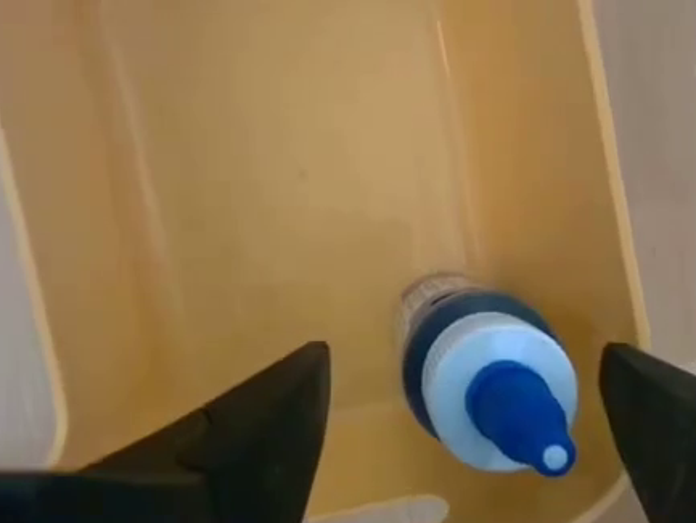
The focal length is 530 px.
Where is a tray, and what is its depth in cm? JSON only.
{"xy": [92, 193], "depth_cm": 15.2}
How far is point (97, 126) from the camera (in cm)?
16.2
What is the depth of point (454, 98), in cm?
18.2
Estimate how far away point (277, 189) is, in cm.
18.1
